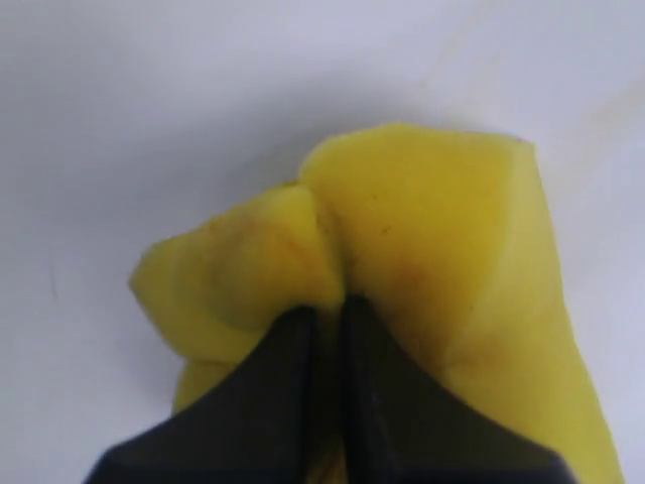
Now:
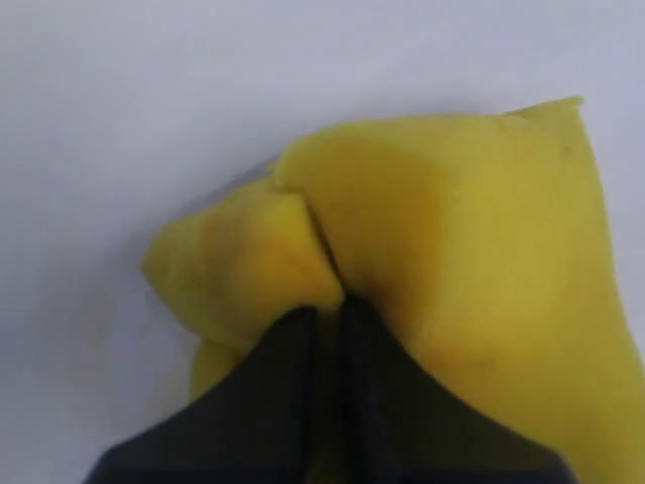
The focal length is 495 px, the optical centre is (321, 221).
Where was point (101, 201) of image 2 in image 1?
[373, 86]
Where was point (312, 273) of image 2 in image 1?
moved
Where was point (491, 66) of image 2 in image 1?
out of view
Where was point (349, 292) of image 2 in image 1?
moved
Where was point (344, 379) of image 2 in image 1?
on the gripper
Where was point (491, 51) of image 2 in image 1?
out of view
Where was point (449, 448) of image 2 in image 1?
on the gripper
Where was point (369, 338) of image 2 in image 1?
on the gripper
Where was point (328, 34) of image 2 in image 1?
out of view
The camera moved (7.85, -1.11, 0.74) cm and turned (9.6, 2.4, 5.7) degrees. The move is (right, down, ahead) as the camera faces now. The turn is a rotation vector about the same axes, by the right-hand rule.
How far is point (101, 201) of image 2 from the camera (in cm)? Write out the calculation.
Match in image 1: (373, 86)
Lens distortion: small
Without the rotation = (373, 86) rotated by (-9.6, -2.4, -5.7) degrees = (342, 169)
Parallax in x = 342 - 101 = 241 px
Pixels from centre = 342 - 321 = 21 px
Depth = (focal length · move right - pixels from centre · move ahead) / parallax = (495 · 7.85 - 21 · 0.74) / 241 = (3885.75 - 15.54) / 241 = 3870.21 / 241 = 16.1 cm
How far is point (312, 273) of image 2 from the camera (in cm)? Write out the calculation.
Match in image 1: it moved, so can't triangulate
Estimated depth ≈ 11.9 cm
